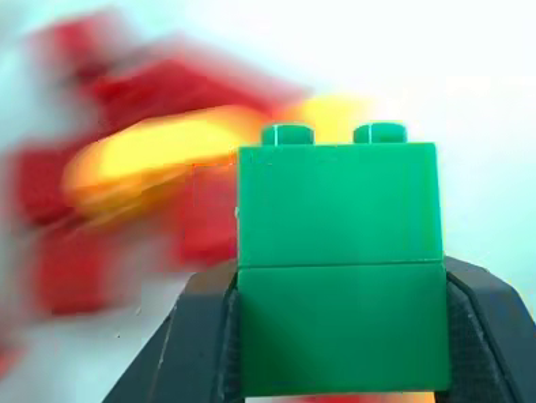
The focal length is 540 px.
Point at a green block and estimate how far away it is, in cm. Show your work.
Position in the image: (350, 327)
Opposite edges: (341, 268), (346, 393)
Size in the image = √((346 - 341)² + (393 - 268)²) = 125 px
Physical size ≈ 1.9 cm
Distance = focal length · physical size / size in the image = 540 · 1.9 / 125 = 8.2 cm
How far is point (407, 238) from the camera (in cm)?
8.5
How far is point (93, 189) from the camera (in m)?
0.164
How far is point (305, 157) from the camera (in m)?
0.086
